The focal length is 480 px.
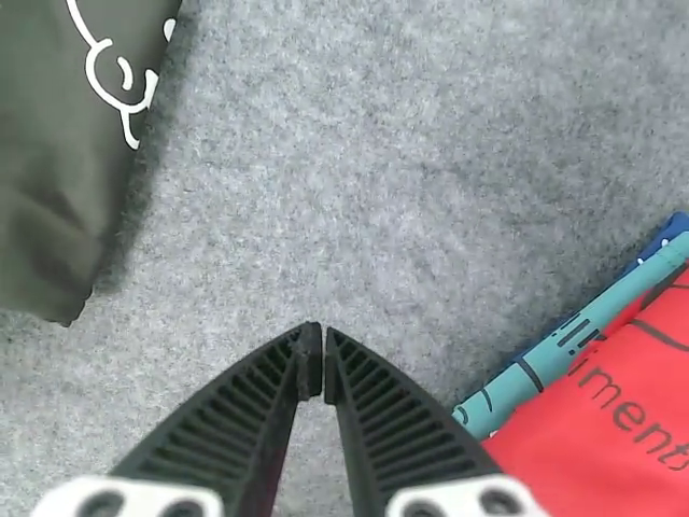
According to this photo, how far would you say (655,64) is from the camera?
0.234 metres

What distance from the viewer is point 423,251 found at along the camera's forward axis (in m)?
0.248

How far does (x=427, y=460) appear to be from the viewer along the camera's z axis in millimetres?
86

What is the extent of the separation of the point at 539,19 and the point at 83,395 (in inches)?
11.57

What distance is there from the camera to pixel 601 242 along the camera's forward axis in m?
0.252

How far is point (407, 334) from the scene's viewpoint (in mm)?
258

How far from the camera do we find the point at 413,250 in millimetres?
248

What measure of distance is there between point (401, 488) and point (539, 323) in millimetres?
201

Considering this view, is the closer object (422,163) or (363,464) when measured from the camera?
(363,464)

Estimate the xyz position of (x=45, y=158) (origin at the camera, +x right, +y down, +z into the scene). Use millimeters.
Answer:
(-145, -47, 228)

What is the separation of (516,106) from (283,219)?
125mm

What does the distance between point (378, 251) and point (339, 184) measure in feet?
0.128

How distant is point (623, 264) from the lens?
0.840 ft

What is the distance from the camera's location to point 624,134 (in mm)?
240

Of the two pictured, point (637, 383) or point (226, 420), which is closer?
point (226, 420)

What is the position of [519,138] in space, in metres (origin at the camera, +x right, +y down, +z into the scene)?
(0.080, -0.059, 0.238)

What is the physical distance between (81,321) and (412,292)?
16.9 cm

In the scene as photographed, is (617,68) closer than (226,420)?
No

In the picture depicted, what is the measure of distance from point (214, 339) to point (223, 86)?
12.5cm

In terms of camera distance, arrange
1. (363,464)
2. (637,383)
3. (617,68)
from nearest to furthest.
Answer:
(363,464)
(637,383)
(617,68)

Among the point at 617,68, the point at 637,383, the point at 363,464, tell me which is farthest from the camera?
the point at 617,68

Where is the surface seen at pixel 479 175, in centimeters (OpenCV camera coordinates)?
(6.2, -4.2, 24.1)

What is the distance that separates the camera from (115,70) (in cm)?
22.1
